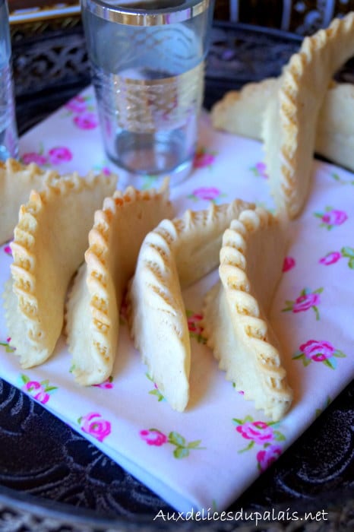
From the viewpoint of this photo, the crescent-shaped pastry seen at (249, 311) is 382mm away.
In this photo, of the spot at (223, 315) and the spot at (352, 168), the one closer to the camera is the spot at (223, 315).
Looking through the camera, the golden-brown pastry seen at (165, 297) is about 384mm away.
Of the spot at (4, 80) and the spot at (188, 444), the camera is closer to the spot at (188, 444).
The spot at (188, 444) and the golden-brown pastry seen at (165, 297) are 53mm apart.
